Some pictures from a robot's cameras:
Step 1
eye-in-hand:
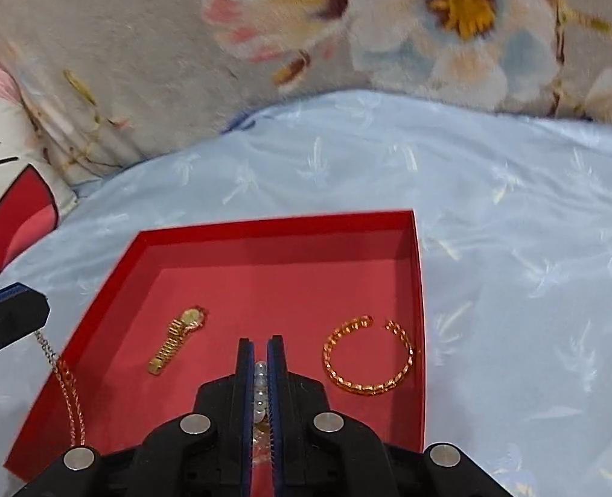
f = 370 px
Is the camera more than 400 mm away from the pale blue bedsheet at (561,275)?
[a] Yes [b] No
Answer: b
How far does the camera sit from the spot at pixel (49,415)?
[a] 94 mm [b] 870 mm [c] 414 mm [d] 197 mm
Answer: d
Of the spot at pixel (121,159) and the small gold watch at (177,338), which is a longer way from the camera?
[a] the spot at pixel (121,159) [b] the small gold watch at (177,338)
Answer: a
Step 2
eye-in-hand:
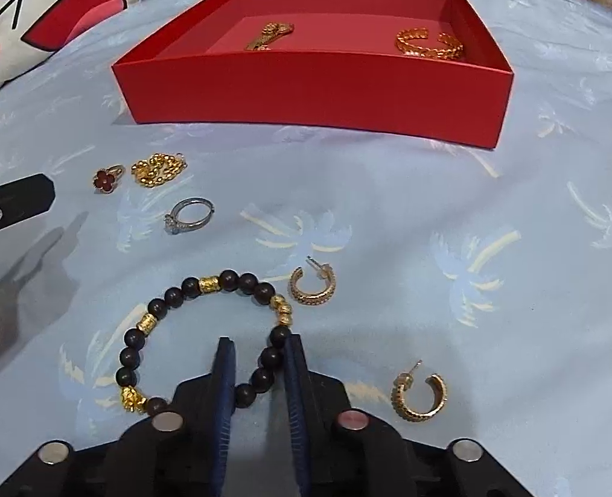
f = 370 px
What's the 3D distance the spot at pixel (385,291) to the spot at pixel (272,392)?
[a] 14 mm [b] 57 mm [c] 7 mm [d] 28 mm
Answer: b
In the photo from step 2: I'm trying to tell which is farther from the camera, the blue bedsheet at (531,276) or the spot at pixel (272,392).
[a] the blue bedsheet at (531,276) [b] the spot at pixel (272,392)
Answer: a
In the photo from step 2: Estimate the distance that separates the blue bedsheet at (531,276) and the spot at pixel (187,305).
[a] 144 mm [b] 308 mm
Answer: a
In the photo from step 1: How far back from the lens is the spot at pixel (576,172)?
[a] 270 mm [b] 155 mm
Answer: a
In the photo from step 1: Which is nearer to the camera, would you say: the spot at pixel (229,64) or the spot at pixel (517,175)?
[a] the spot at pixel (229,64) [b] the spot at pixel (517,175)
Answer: b
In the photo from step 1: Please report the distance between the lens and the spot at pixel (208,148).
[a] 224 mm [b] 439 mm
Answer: b
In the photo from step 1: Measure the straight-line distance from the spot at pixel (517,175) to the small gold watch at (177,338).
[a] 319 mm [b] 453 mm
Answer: a
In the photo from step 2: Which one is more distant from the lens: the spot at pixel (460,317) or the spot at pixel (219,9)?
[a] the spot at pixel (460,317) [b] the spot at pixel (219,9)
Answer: b
